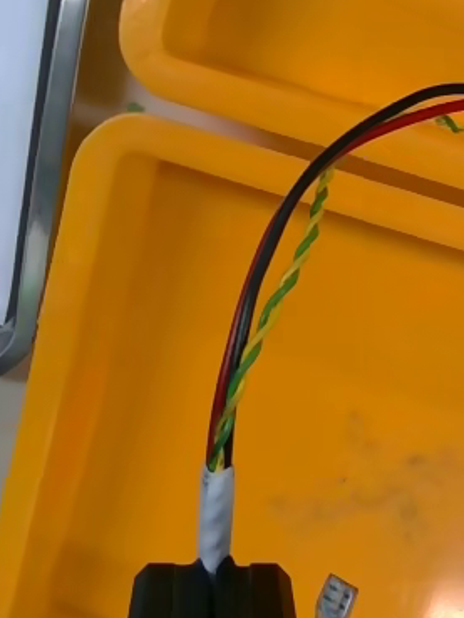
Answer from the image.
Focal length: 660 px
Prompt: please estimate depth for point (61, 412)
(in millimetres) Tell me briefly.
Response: Point (61, 412) is at a depth of 285 millimeters.

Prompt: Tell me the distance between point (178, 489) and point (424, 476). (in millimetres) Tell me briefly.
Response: From point (178, 489) to point (424, 476) it is 127 millimeters.

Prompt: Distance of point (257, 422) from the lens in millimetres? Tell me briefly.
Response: The image puts point (257, 422) at a depth of 342 millimeters.

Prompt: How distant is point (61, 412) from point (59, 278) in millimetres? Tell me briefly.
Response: Between point (59, 278) and point (61, 412), the distance is 62 millimeters.

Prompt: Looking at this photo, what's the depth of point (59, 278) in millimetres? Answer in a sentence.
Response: The distance between the camera and point (59, 278) comes out to 261 millimeters.

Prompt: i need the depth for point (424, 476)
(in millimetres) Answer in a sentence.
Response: From where the picture was taken, point (424, 476) is about 341 millimeters away.

